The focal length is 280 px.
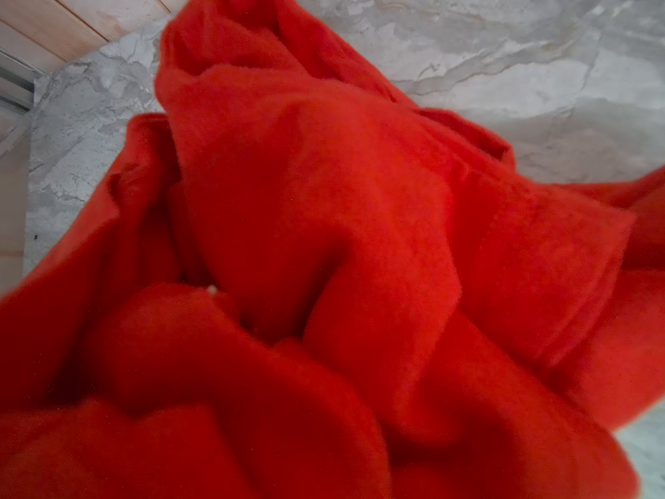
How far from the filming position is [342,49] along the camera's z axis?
0.13 metres

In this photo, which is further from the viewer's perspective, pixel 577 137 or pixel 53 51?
pixel 53 51

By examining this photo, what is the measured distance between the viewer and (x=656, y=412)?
0.282 feet

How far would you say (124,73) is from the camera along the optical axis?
20.6 centimetres

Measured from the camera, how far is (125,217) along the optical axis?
0.299 ft

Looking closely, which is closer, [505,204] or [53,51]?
[505,204]

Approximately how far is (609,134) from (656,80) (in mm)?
23

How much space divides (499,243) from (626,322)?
0.04m

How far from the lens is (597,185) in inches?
3.85

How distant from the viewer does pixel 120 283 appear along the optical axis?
0.09 metres

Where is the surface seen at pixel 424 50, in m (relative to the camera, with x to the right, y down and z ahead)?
(0.043, -0.086, 0.130)

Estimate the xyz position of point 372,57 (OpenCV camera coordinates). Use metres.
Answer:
(0.020, -0.088, 0.138)

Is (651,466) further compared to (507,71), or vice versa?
(507,71)

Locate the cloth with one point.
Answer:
[343, 216]

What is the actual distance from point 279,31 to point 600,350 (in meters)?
0.17

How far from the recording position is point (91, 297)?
0.08 meters

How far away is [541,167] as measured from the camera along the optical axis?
10.7 cm

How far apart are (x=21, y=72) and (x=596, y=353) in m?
0.43
